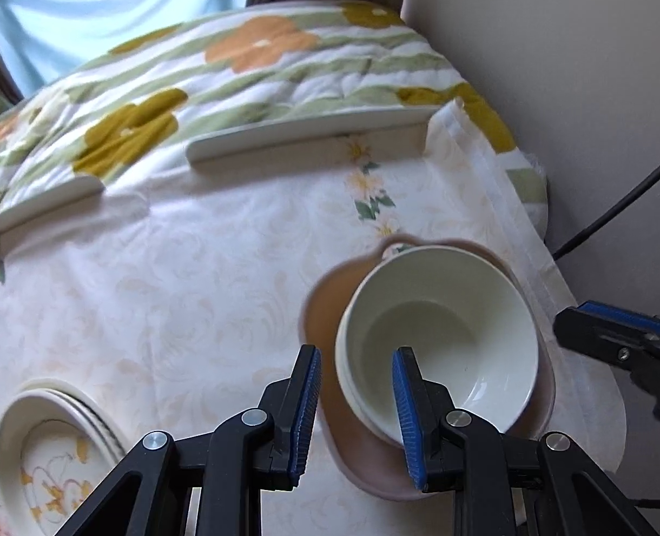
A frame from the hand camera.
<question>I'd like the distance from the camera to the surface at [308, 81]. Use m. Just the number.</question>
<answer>0.682</answer>
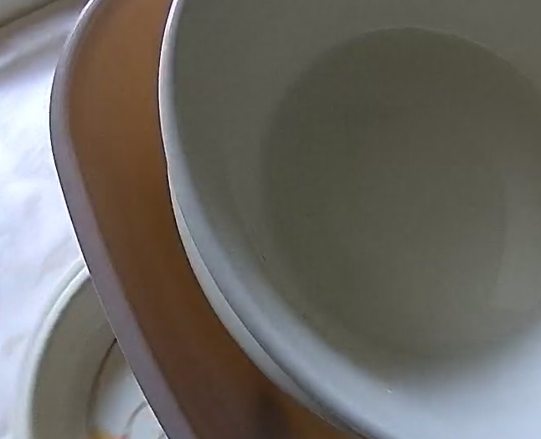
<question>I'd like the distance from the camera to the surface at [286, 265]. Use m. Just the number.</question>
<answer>0.109</answer>
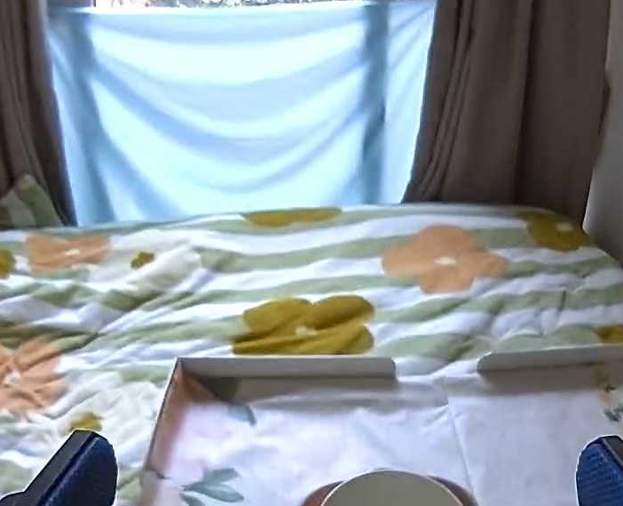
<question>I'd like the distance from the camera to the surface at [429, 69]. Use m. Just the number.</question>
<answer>1.497</answer>
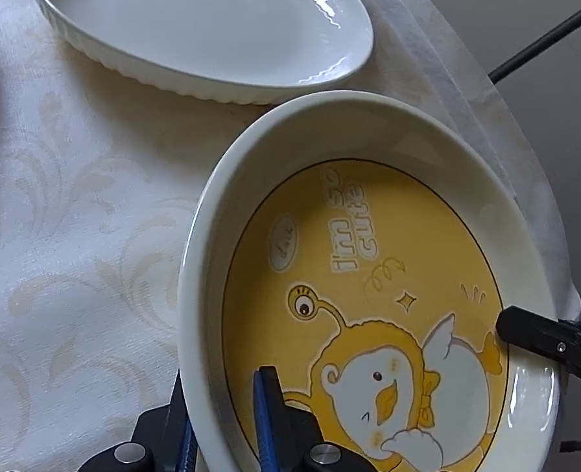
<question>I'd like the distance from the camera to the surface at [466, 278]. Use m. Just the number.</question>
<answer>0.172</answer>
